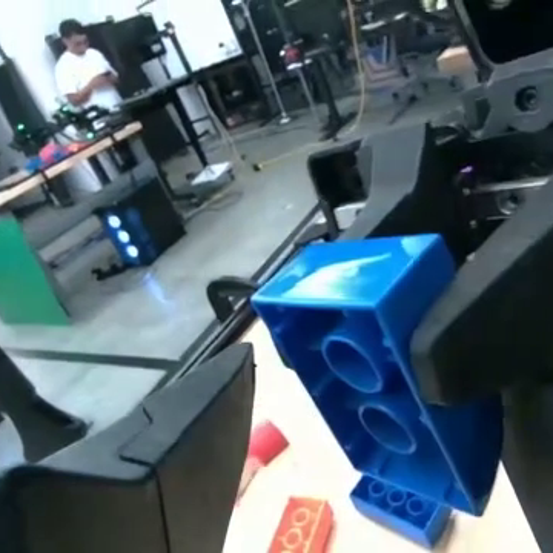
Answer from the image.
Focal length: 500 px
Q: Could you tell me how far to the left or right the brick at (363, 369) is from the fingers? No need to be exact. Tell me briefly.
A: Approximately 2 mm left.
